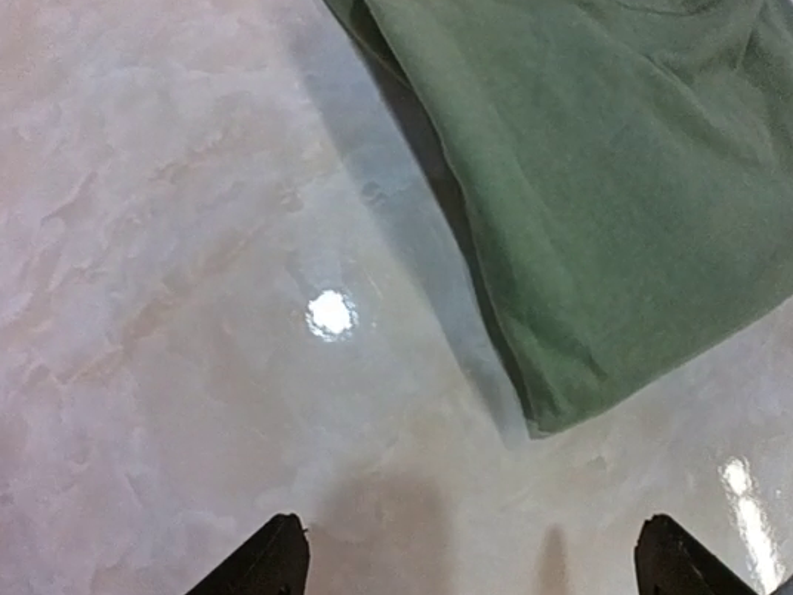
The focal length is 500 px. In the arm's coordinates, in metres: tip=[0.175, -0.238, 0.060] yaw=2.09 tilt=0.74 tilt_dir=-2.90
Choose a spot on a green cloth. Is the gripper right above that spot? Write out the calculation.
Green cloth: pixel (666, 153)
Where the gripper would land: (428, 505)
Gap right in the image ≈ 0.089 m
Gap up in the image ≈ 0.125 m
Image right, in the arm's axes = (cos(yaw), sin(yaw)) = (cos(2.09), sin(2.09)) = (-0.496, 0.868)
Image up, in the arm's axes = (-sin(yaw), cos(yaw)) = (-0.868, -0.496)
Move = gap right · image right + gap up · image up = 0.089 · (-0.496, 0.868) + 0.125 · (-0.868, -0.496) = (-0.153, 0.015) m
Goal = tip + move = (0.175, -0.238) + (-0.153, 0.015) = (0.022, -0.223) m
Length of the move = √((-0.153)² + 0.015²) = 0.154 m
Lined up (within 0.02 m)? 0.154 ≥ 0.02, so no
